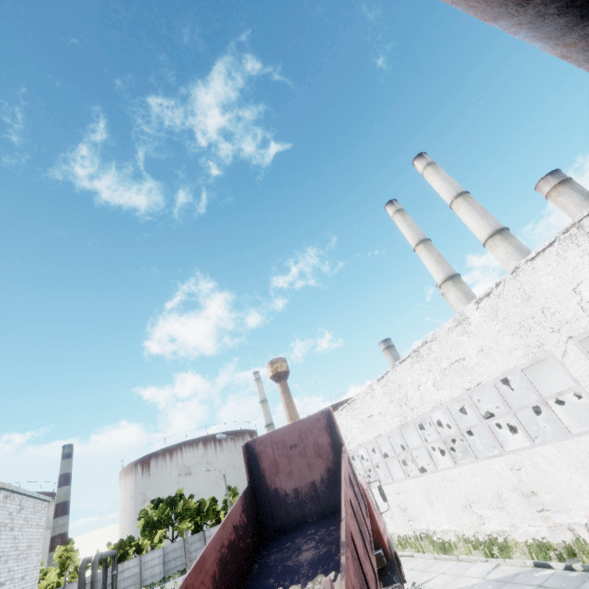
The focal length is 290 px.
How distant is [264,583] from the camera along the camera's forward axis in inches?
250

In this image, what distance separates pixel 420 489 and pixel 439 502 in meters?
1.17

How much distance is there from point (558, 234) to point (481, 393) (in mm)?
27151

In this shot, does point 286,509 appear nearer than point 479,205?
Yes

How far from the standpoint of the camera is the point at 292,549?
7.12 meters

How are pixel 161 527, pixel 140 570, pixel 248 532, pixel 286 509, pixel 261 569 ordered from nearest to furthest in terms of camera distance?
pixel 261 569, pixel 248 532, pixel 286 509, pixel 140 570, pixel 161 527

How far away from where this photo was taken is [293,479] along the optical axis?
8.67 m

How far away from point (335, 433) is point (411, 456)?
9.53 meters

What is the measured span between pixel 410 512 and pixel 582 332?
13.1 meters

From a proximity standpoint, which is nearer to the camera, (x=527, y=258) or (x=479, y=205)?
(x=527, y=258)

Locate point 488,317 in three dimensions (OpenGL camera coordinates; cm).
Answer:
(756, -88, -1150)

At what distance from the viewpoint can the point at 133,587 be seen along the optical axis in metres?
39.7

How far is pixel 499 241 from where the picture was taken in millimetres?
28922

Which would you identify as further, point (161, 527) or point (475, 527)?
point (161, 527)

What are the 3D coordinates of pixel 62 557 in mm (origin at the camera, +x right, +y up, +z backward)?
(-32623, -36886, -41344)

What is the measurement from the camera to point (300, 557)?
672 centimetres

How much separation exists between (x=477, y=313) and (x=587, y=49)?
1270cm

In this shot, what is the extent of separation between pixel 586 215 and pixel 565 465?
7924mm

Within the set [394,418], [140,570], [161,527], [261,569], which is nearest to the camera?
[261,569]

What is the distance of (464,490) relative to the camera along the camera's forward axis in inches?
512

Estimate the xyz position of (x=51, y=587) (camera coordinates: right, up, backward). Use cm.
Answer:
(-3200, -3854, -3872)

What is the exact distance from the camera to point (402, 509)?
16.6m

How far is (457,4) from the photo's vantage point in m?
0.87
